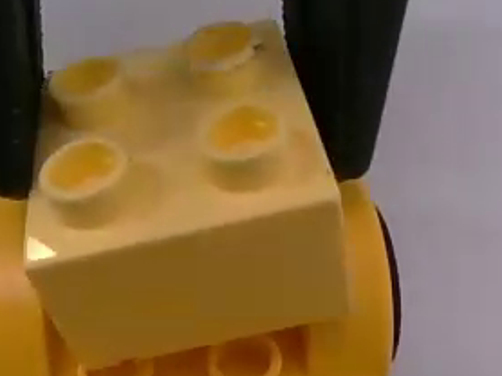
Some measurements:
the brick, width
In cm, please. Format: JSON
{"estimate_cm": 3.3}

Quick one: depth of the brick in cm? Format: JSON
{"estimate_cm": 7.5}

